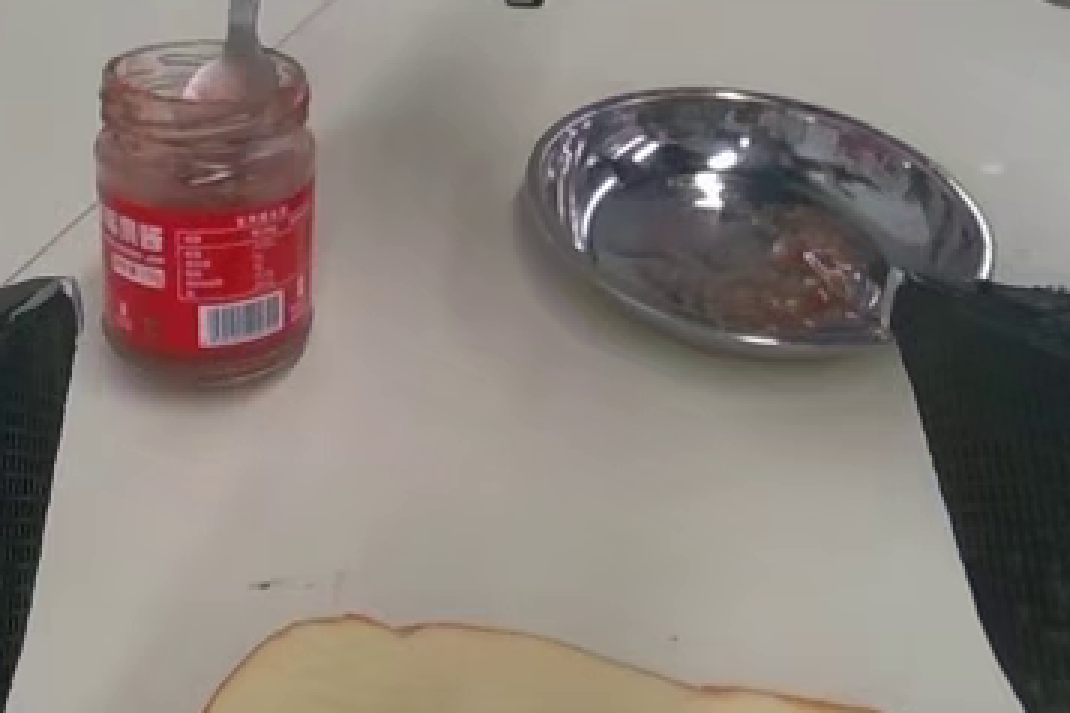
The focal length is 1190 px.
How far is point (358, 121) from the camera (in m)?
0.436
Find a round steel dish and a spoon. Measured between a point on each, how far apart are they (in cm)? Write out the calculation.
Round steel dish: at (738, 217), depth ~ 38.4 cm
Spoon: at (241, 73), depth ~ 29.3 cm
Difference across the image ~ 15.3 cm
Depth difference = 38.4 - 29.3 = 9.1 cm
Straight-line distance = sqrt(difference across the image**2 + depth difference**2) = sqrt(15.3**2 + 9.1**2) = 17.8 cm
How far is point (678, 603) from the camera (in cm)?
26.4
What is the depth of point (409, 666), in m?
0.236
